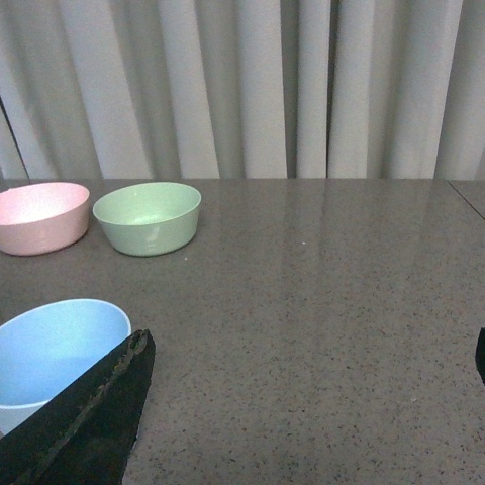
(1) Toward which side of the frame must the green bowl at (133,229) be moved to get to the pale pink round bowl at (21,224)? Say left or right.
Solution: left
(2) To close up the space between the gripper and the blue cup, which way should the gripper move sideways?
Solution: left
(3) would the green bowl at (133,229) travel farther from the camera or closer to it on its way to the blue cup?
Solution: closer
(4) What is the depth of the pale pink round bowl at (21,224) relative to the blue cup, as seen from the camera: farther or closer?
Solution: farther
